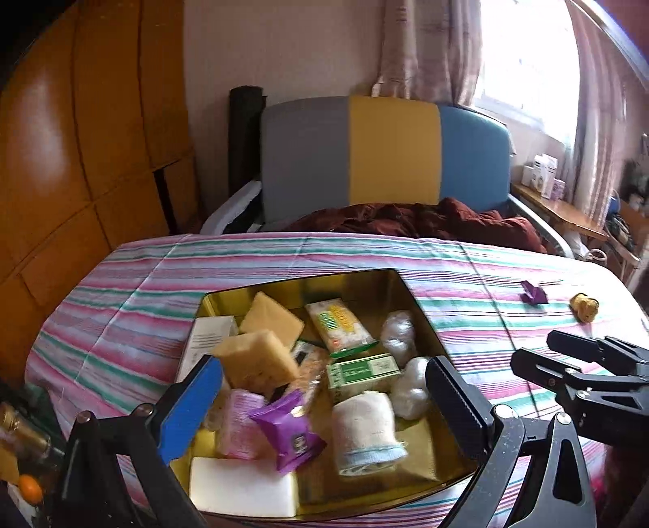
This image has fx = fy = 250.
The green box @ (360,370) is farther from the camera than the purple packet @ (290,431) by 2.6 in.
Of the pair the yellow-green packet @ (336,325) and the rolled white cloth @ (364,427), the one farther out is the yellow-green packet.
The depth at the point at (340,204) is 39.4 in.
The point at (286,172) has a depth from the camera of 38.4 in.
Between the point at (334,308) and the point at (233,216), the one more in the foreground is the point at (334,308).
